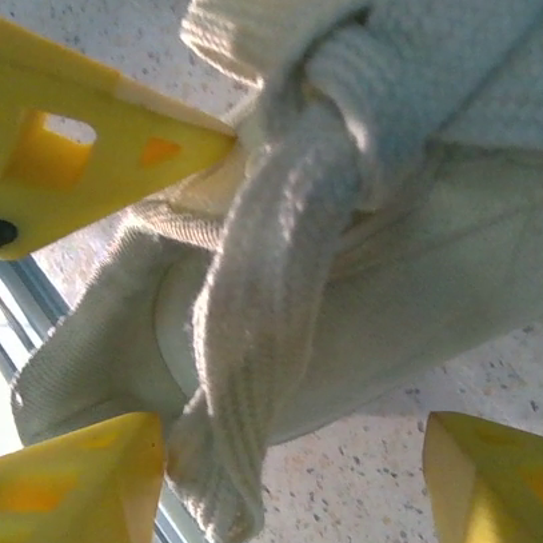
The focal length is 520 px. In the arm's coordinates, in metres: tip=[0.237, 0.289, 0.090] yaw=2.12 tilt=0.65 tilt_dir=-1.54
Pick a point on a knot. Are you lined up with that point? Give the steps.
Knot: pixel (350, 68)
Going straight down, the gripper lands at: (292, 439)
Offset right in the picture ≈ 0.018 m
Offset up in the picture ≈ 0.060 m
Picture right, in the arm's axes = (cos(yaw), sin(yaw)) = (cos(2.12), sin(2.12)) = (-0.522, 0.853)
Picture up, in the arm's axes = (-sin(yaw), cos(yaw)) = (-0.853, -0.522)
Move = offset right * picture right + offset up * picture up = 0.018 * (-0.522, 0.853) + 0.060 * (-0.853, -0.522) = (-0.061, -0.016) m
New position = tip + move = (0.237, 0.289) + (-0.061, -0.016) = (0.176, 0.273) m
Length of the move = sqrt((-0.061)^2 + (-0.016)^2) = 0.063 m
Lined up (within 0.02 m)? 0.063 >= 0.02, so no
